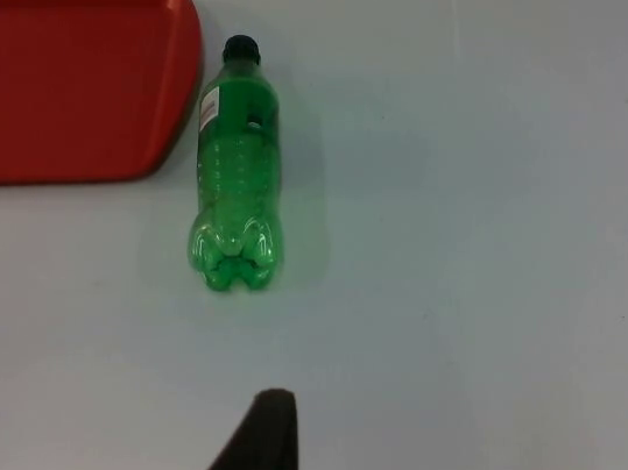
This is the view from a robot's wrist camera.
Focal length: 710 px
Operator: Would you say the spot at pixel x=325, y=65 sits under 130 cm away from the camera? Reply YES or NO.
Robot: YES.
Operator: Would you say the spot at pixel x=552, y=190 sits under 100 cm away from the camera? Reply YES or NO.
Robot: YES.
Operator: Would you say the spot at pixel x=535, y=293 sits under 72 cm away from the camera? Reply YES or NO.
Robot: YES.
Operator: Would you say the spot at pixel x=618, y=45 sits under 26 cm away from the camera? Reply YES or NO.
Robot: NO.
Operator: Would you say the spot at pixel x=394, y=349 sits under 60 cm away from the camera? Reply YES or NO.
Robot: YES.
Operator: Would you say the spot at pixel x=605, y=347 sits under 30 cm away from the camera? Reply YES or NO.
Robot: NO.
